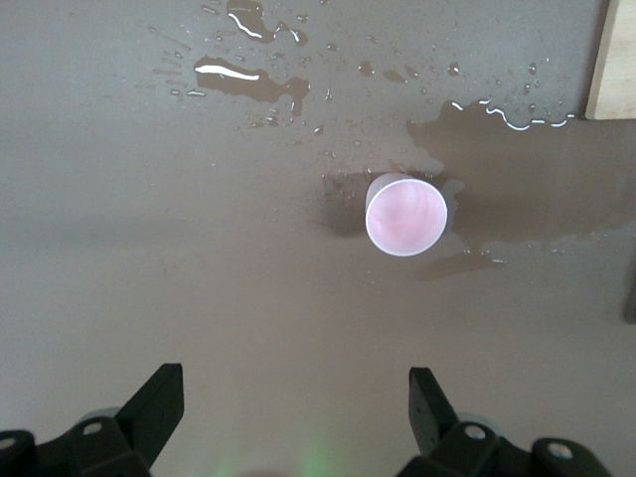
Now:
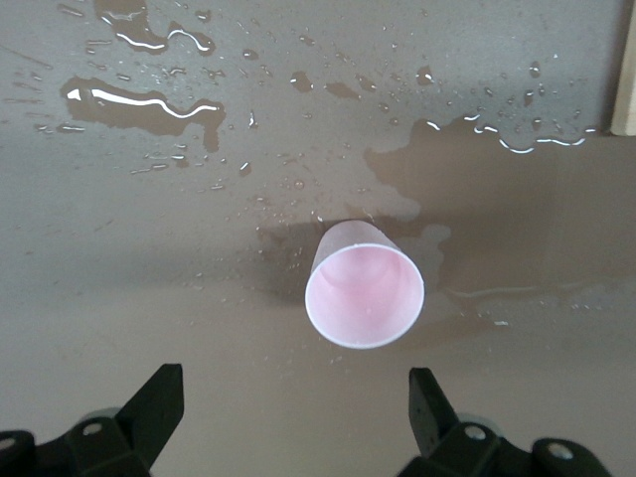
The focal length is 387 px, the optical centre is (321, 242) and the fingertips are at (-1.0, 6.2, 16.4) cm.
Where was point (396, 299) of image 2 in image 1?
[424, 227]
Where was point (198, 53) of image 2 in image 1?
[295, 43]
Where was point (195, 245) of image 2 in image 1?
[275, 186]
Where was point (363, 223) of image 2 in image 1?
[402, 174]
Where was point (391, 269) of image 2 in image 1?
[425, 202]
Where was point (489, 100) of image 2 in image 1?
[498, 89]
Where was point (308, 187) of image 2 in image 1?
[363, 146]
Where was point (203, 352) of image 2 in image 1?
[270, 271]
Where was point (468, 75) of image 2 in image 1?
[485, 70]
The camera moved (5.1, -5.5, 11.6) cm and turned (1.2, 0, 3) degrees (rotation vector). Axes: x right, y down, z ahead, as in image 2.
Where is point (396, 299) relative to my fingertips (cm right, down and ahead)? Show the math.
Same point in image 1: (424, 227)
Lens distortion: small
Corrected for the turn = (424, 227) rotated by (-1.2, 0, -3) degrees = (423, 230)
Shift in y = 230 - 299 = -69 px
Pixels from centre = 230 - 242 = -12 px
Depth = (focal length * move down - pixels from centre * move ahead) / shift = (387 * (-5.5) - (-12) * 11.6) / (-69) = (-2128.5 - (-139.2)) / (-69) = -1989.3 / (-69) = 28.8 cm
Right of the camera = (x - centre x) * depth / focal length = (396 - 321) * 28.8 / 387 = 5.6 cm
Down from the camera = (y - centre y) * depth / focal length = (299 - 242) * 28.8 / 387 = 4.2 cm
From the fingertips = (right, down, depth) - fingertips = (5.6, 4.2, 28.8) - (-1.0, 6.2, 16.4) = (6.6, -2.0, 12.4) cm
Between the fingers? no
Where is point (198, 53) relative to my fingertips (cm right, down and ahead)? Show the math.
Same point in image 1: (295, 43)
Lens distortion: small
Corrected for the turn = (295, 43) rotated by (-1.2, 0, -3) degrees = (285, 55)
Shift in x = 285 - 198 = 87 px
Pixels from centre = 285 - 321 = -36 px
Depth = (focal length * move right - pixels from centre * move ahead) / shift = (387 * 5.1 - (-36) * 11.6) / 87 = (1973.7 - (-417.6)) / 87 = 2391.3 / 87 = 27.5 cm
Right of the camera: about -8.8 cm
Down from the camera: about -13.6 cm
From the fingertips = (right, down, depth) - fingertips = (-8.8, -13.6, 27.5) - (-1.0, 6.2, 16.4) = (-7.8, -19.8, 11.1) cm
Between the fingers? no
